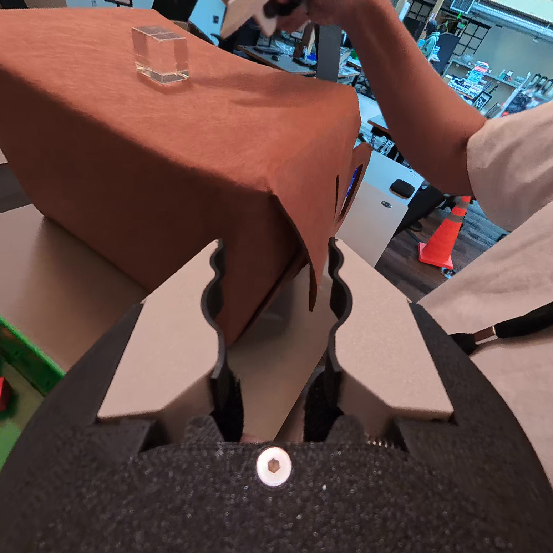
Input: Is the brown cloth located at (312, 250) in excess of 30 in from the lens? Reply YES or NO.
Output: NO.
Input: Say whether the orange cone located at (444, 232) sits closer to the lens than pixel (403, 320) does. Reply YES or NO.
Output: NO.
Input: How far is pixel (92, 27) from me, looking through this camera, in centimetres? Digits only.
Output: 33
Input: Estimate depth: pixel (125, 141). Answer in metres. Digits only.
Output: 0.23
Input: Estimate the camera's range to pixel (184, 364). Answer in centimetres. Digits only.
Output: 7
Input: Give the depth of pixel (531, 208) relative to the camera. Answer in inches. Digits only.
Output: 12
